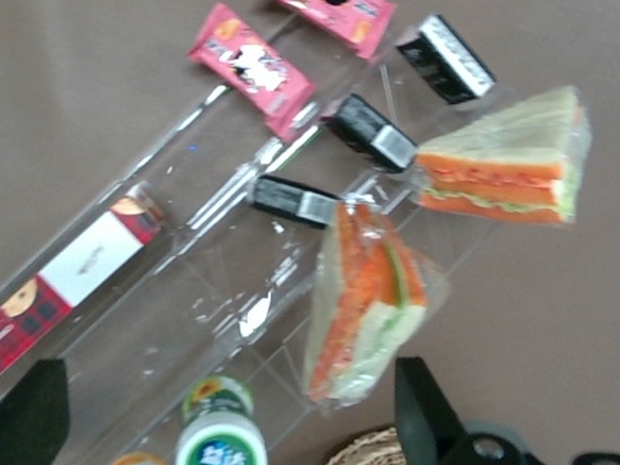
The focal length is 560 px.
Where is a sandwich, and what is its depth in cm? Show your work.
Location: (507, 167)
Edges: (417, 155), (585, 155)
Size in pixels = 585 - 417 = 168 px
Real size ≈ 11.0 cm
Depth = focal length × real size / size in pixels = 560 × 11.0 / 168 = 36.7 cm
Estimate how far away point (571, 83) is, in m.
0.60
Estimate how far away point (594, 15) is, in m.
0.60
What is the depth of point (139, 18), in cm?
55.1
